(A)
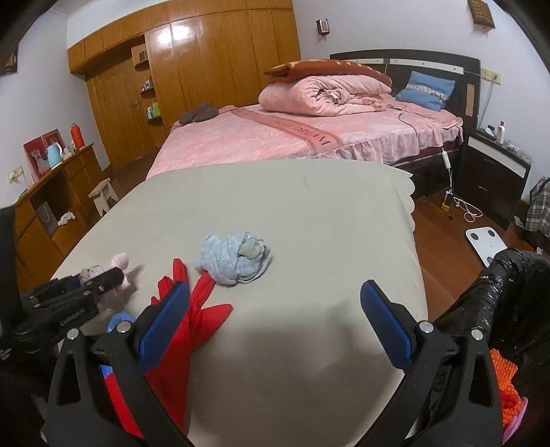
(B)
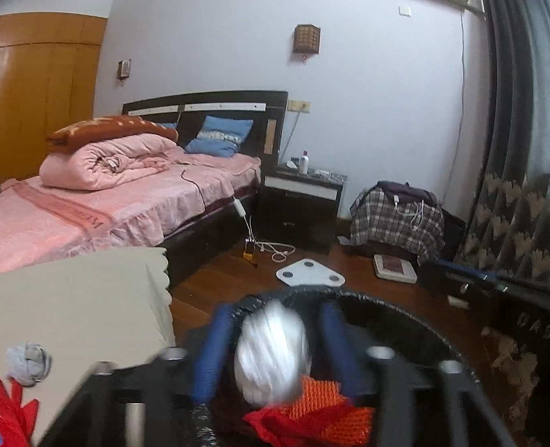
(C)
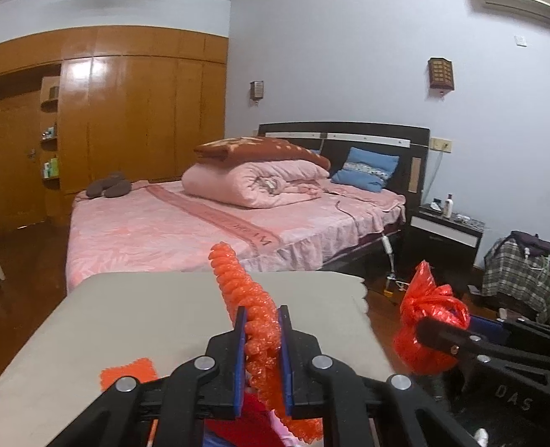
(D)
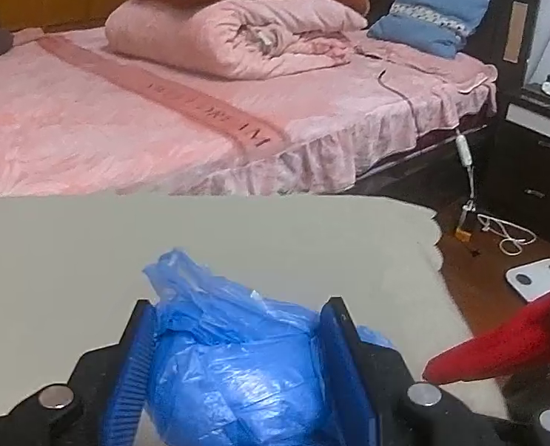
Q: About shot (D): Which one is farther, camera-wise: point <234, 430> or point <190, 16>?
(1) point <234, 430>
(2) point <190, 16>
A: 2
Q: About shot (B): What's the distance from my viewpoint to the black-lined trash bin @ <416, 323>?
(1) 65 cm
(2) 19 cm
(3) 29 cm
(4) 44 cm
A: 3
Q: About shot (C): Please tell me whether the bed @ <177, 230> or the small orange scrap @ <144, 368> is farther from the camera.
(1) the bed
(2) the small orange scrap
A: 1
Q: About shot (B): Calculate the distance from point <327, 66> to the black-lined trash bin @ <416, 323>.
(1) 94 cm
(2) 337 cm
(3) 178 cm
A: 3
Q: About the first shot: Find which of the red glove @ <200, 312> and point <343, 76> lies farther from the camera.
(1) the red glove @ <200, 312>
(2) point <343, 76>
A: 2
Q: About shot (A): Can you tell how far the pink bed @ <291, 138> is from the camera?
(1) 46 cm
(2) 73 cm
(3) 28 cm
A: 2
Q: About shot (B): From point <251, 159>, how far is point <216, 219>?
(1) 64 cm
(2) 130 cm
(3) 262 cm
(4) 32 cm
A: 1
